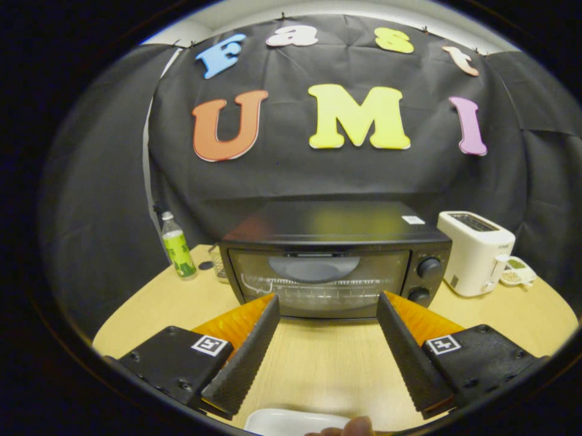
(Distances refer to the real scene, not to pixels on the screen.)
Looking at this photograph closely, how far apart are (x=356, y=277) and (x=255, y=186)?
548 millimetres

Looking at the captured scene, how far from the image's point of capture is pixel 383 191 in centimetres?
60.7

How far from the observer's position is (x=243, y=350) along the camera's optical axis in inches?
2.88

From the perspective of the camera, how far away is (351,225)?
27.7 cm

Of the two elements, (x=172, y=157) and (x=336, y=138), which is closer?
(x=336, y=138)

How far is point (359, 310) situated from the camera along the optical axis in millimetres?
242

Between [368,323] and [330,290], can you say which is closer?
[330,290]

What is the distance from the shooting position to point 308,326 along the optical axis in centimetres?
29.7

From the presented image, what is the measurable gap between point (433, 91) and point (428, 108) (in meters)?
0.125

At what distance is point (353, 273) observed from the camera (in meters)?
0.225

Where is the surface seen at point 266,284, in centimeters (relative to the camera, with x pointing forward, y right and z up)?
(25.6, -3.7, -10.5)

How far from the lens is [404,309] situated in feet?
0.331

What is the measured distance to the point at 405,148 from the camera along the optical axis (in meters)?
0.560

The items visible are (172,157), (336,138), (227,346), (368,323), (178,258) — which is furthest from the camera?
(172,157)

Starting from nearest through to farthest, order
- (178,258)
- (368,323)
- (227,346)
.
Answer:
(227,346) → (368,323) → (178,258)

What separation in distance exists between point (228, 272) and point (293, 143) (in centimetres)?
53.8

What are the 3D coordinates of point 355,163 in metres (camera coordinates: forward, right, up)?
(0.609, 0.211, 0.215)

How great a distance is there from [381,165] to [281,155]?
346mm

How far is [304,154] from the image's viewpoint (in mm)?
634

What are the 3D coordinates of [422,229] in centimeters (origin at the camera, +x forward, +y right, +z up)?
(23.2, 18.5, -1.9)

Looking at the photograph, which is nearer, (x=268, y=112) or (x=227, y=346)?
(x=227, y=346)

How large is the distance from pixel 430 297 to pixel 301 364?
0.226 m

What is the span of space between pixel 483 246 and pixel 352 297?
280 millimetres
